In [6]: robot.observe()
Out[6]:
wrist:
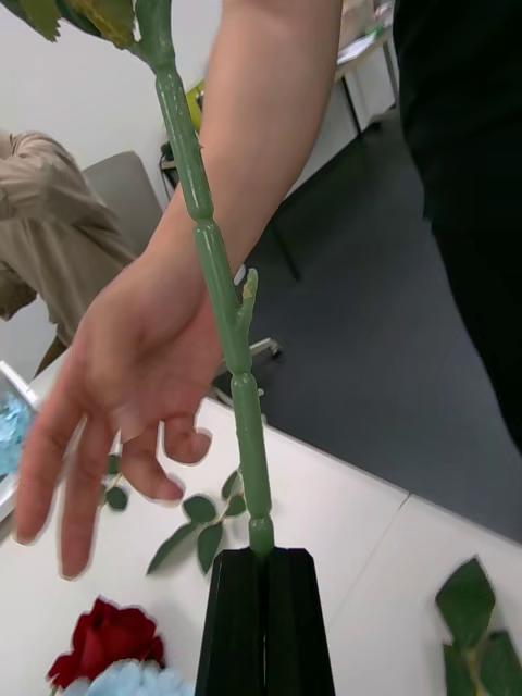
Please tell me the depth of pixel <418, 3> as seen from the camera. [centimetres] 39.7
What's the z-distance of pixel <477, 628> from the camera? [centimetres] 30.1
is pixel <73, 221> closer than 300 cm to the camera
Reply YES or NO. YES.
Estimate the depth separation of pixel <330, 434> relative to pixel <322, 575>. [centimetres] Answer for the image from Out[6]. 108.8
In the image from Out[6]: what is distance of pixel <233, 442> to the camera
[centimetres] 57.3
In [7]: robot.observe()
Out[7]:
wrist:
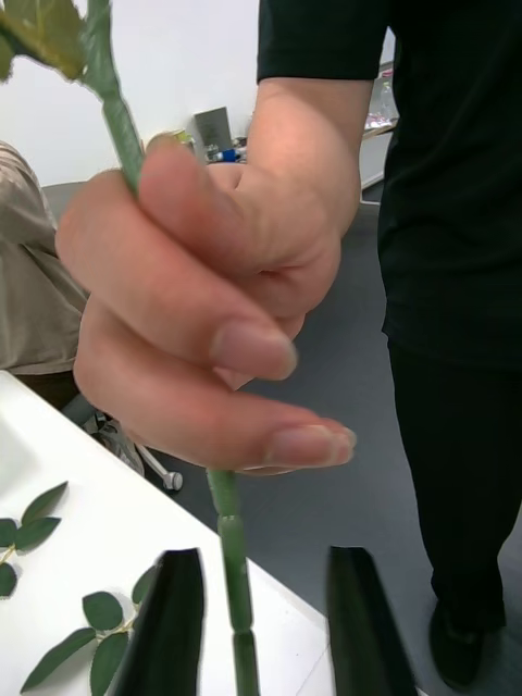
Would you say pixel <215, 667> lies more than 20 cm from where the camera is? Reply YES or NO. YES.
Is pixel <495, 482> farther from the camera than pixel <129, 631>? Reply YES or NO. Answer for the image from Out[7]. YES.
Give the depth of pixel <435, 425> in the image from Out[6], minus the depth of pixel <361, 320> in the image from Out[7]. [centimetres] -91.8
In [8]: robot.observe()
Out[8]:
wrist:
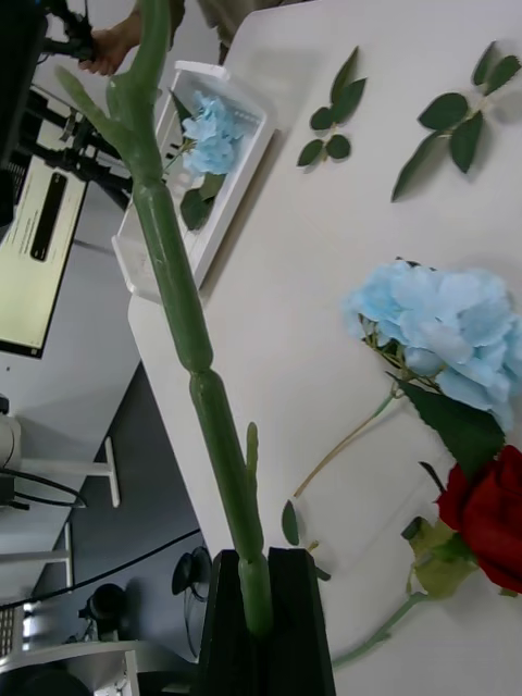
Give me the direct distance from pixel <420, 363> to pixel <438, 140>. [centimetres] 24.5
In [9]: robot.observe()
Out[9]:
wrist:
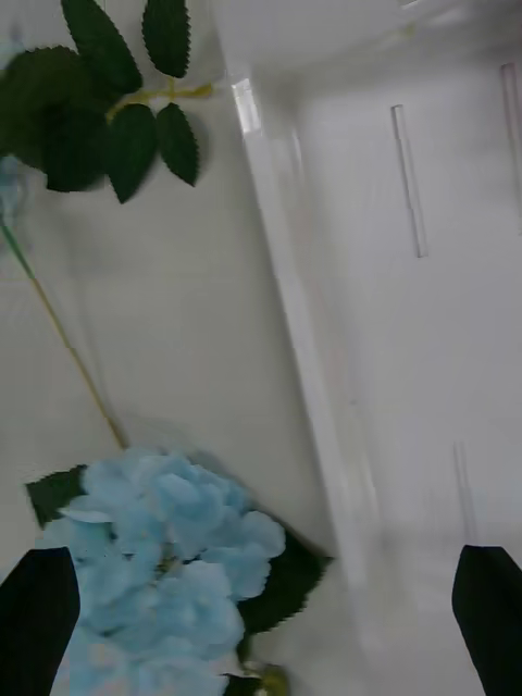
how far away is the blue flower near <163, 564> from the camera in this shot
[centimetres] 28.1
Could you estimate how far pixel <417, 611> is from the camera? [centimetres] 27.7
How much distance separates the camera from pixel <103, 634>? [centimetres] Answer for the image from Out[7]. 42.4
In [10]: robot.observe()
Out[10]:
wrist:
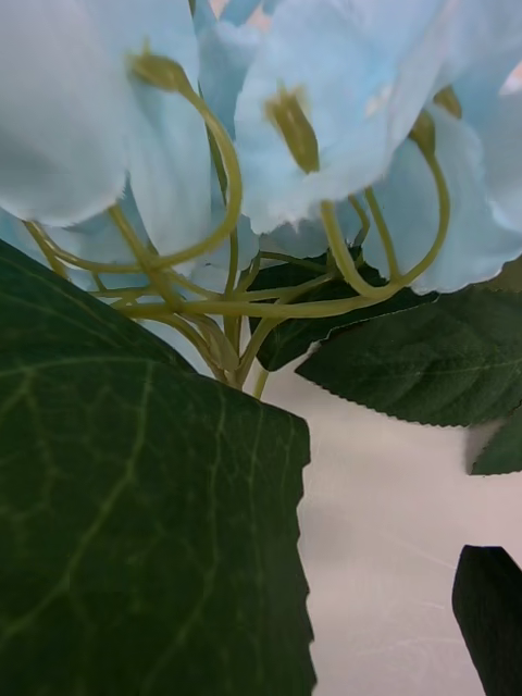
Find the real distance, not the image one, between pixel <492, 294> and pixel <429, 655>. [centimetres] 12.6
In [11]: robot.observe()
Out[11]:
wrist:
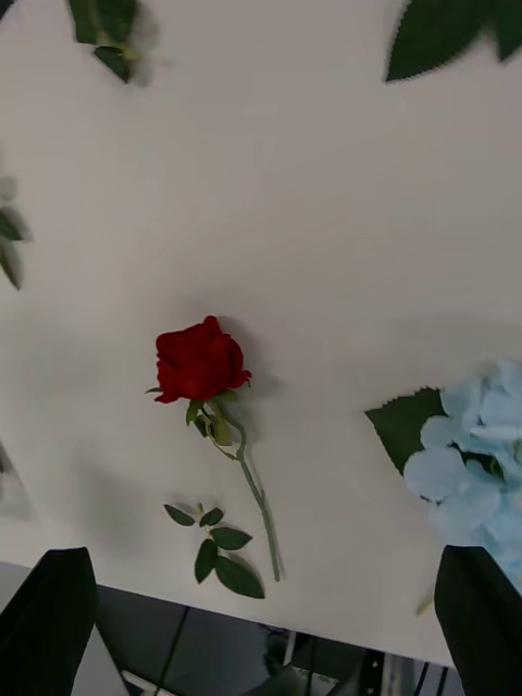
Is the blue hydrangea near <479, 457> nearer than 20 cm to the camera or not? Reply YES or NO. NO.
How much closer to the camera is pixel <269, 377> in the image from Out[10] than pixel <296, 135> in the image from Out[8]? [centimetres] 48.6
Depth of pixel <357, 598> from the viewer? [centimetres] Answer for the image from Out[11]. 43.9
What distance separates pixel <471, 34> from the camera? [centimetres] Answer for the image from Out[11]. 23.4
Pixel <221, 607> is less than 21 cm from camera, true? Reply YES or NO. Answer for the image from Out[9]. NO.
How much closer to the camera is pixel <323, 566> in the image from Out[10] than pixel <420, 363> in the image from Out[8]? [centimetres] 16.4
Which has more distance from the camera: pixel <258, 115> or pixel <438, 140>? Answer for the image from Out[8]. pixel <258, 115>
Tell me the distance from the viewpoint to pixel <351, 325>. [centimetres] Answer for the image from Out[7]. 220.8
